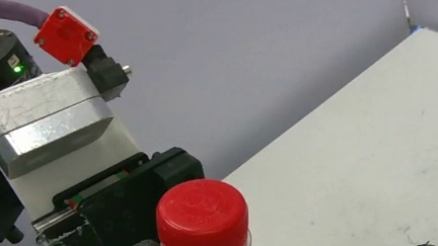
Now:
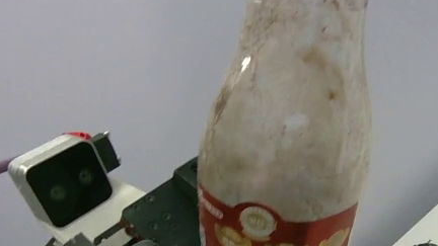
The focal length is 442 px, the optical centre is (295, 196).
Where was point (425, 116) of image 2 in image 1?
[285, 48]
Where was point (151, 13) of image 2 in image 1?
out of view
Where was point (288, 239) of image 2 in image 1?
moved
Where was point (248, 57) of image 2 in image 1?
moved
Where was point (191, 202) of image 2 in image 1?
moved
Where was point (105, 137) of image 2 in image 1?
moved
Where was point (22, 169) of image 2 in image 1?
moved
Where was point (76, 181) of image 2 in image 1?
moved
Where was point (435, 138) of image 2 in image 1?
[291, 69]
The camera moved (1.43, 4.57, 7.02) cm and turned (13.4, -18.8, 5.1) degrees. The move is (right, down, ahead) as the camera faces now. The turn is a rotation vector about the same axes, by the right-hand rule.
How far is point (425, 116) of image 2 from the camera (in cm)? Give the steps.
Match in image 1: (285, 48)
Lens distortion: small
Without the rotation = (285, 48) rotated by (-13.4, 18.8, -5.1) degrees = (423, 148)
Disparity in y = 148 - 116 = 32 px
Pixels from centre = 148 - 196 = -48 px
Depth = (focal length · move down - pixels from centre · move ahead) / disparity = (442 · 4.57 - (-48) · 7.02) / 32 = (2019.94 - (-336.96)) / 32 = 2356.9 / 32 = 73.7 cm
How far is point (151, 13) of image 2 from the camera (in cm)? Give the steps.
Match in image 1: out of view, so can't triangulate
Estimated depth ≈ 58.2 cm
